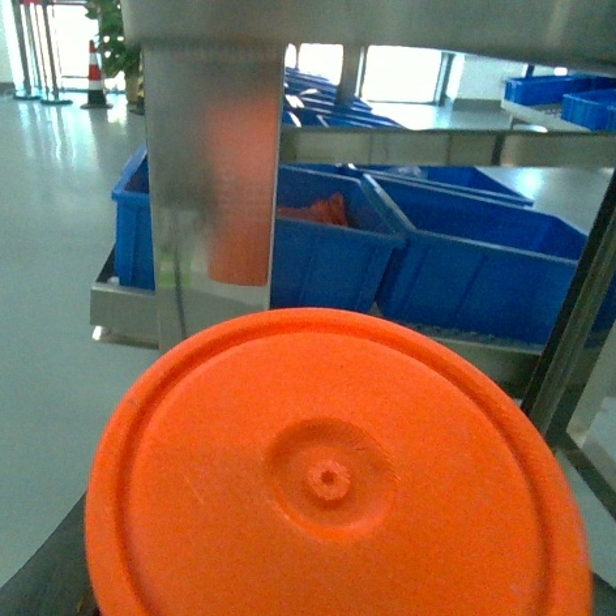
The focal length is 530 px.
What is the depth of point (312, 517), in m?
0.067
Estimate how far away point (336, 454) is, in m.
0.068
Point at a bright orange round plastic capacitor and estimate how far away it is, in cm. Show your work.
Location: (311, 466)
Opposite edges: (94, 467), (559, 467)
Size in pixels = 559 - 94 = 465 px
Physical size ≈ 5.8 cm
Distance from the camera = focal length × physical size / size in pixels = 530 × 5.8 / 465 = 6.6 cm
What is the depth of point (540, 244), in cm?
119.1
